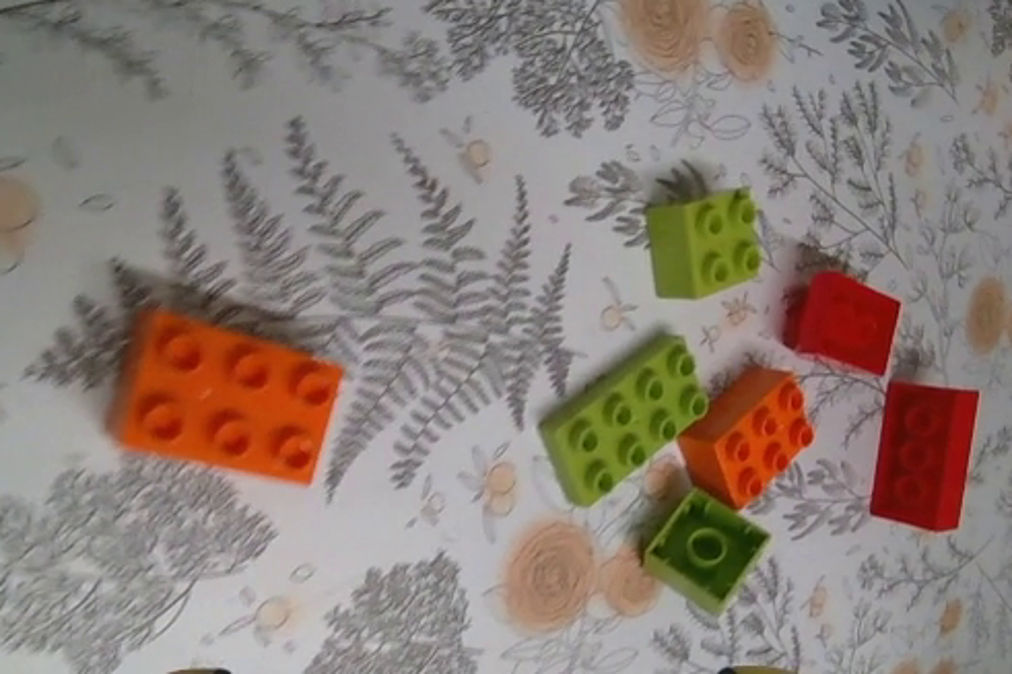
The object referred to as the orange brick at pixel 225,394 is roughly 4.9 centimeters long.
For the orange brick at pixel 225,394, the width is 3.2 centimeters.
